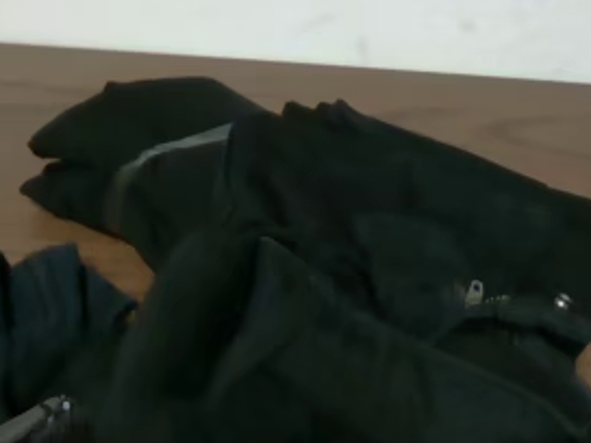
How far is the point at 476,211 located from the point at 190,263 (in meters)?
0.157

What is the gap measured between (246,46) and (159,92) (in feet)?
0.571

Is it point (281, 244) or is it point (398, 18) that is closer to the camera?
point (281, 244)

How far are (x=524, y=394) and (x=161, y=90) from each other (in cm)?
31.1

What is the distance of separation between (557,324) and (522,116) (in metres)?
0.280

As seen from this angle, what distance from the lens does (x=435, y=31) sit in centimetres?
56.7

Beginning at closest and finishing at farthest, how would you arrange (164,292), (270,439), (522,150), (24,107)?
(270,439), (164,292), (522,150), (24,107)

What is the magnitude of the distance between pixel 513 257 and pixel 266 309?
0.438 ft

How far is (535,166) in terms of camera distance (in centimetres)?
46.3

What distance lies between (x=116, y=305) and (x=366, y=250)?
0.127 metres

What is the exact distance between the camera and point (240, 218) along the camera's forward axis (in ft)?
1.024

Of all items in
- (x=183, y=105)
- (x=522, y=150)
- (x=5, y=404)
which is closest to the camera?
(x=5, y=404)

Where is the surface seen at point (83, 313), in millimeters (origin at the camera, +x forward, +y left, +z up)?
(335, 91, -40)

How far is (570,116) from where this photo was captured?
519 millimetres

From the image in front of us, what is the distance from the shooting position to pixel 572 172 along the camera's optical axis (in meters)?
0.453

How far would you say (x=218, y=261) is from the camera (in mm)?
277

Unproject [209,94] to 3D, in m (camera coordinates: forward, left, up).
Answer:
(0.462, 0.053, 0.082)

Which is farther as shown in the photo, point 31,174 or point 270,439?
point 31,174

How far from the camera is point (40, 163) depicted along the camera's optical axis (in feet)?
1.589

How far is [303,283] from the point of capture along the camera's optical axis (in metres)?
0.270

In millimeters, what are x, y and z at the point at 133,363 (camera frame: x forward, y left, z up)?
(247, 52, -46)

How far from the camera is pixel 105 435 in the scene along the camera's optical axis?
235 millimetres

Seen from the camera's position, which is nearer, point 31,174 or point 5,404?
point 5,404
